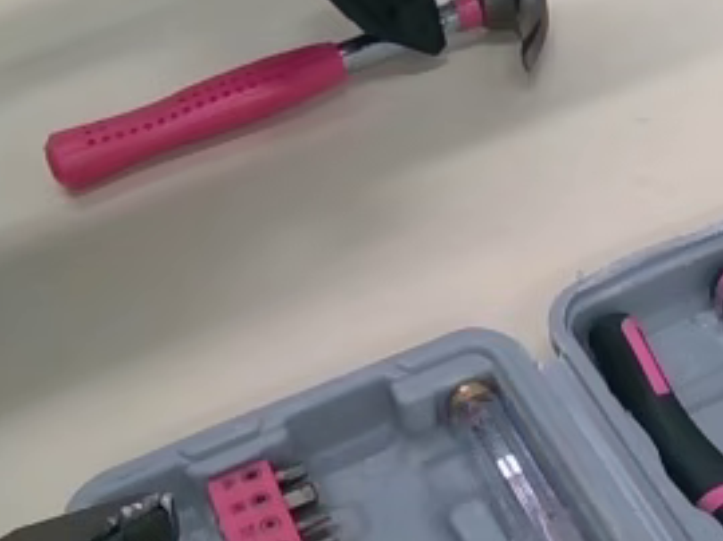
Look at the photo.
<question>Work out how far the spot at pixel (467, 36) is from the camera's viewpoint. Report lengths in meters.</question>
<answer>~0.395 m</answer>
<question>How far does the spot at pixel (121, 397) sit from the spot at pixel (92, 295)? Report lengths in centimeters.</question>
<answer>~4.6 cm</answer>
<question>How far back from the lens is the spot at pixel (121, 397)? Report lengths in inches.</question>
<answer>~11.8 in</answer>
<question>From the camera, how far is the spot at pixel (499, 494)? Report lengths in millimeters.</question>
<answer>~247 mm</answer>
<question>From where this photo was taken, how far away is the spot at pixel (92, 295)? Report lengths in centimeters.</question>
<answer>~33.3 cm</answer>
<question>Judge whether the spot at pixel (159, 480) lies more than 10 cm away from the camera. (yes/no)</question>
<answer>Yes</answer>
